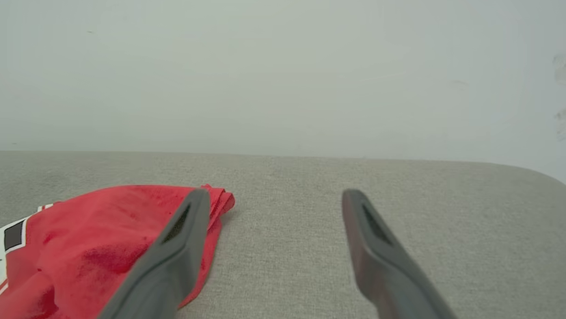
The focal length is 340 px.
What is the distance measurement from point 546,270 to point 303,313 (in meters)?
0.23

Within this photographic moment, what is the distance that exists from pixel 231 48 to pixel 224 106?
0.11 meters

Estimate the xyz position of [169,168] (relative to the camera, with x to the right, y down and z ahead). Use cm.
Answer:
(-15.9, 1.2, 45.9)

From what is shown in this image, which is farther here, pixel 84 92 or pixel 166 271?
pixel 84 92

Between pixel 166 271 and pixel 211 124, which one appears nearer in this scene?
pixel 166 271

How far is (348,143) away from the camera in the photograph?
0.65 meters

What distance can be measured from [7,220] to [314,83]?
1.602 ft

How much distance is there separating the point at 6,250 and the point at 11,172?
293 millimetres

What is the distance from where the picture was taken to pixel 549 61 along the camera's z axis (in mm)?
560

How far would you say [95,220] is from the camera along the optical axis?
0.777 feet

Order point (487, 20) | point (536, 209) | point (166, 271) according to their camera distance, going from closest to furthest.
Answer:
point (166, 271), point (536, 209), point (487, 20)

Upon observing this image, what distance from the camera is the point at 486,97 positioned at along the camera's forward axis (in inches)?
23.40

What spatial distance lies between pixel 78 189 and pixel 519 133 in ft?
2.39

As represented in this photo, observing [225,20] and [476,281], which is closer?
[476,281]

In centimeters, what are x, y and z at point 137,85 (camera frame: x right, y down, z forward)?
(-27.8, -14.0, 63.0)

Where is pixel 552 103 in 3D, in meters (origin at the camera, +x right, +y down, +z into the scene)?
(0.470, -0.099, 0.590)

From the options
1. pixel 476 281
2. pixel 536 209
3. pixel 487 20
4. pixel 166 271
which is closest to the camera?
pixel 166 271

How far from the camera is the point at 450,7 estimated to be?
535mm

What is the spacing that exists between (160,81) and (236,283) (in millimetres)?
466

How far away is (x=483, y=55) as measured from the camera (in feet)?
1.85

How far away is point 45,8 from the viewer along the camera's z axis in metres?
0.58

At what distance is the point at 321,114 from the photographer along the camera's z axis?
0.63 metres

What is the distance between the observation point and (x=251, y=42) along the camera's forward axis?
0.58m
